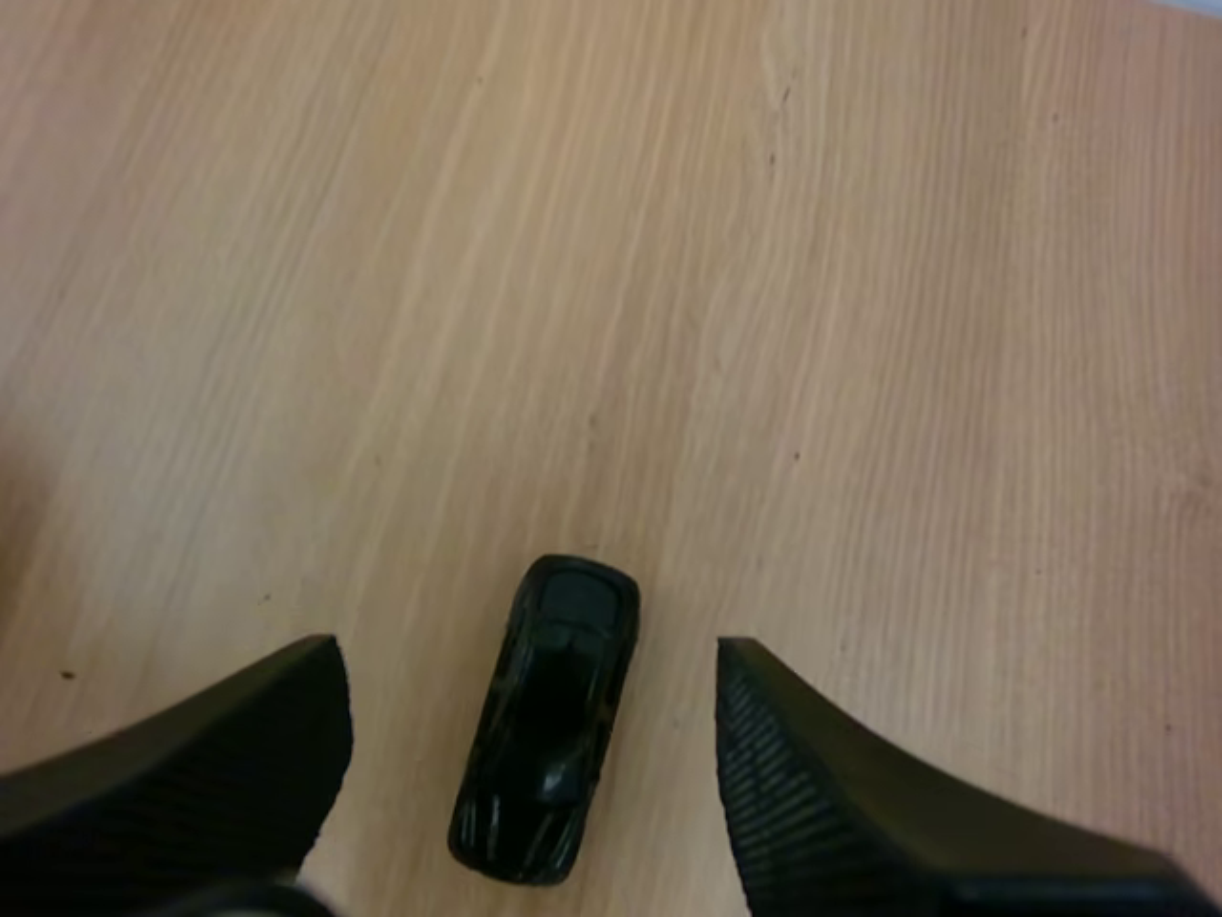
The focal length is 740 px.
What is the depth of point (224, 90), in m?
0.199
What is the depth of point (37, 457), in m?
0.172
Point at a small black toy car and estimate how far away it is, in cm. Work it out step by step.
Pixel: (552, 709)
Edges: (502, 879), (592, 563)
Size in the image = √((592 - 502)² + (879 - 563)²) = 329 px
Physical size ≈ 6.5 cm
Distance from the camera = focal length · physical size / size in the image = 740 · 6.5 / 329 = 14.6 cm
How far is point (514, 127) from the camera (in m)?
0.205
